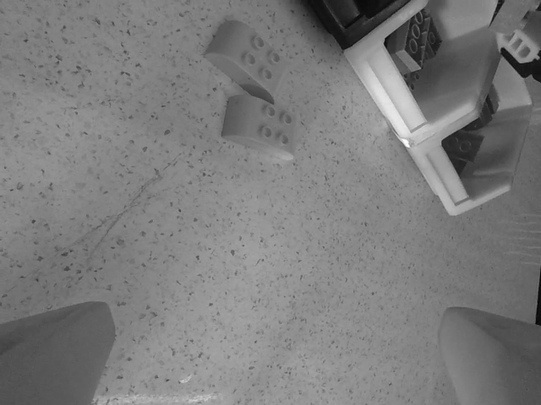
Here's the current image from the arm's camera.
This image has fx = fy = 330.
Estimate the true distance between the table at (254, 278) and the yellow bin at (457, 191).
I get 262 mm.

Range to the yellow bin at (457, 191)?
Roughly 370 mm.

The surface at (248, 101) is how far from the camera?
Around 236 mm.

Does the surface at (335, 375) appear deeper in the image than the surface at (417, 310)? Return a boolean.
false

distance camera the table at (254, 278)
It's about 256 mm away.

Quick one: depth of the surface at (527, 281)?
Depth: 624 mm.

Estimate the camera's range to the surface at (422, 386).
Estimated at 401 mm.

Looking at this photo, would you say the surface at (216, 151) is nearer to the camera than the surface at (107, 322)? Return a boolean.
false

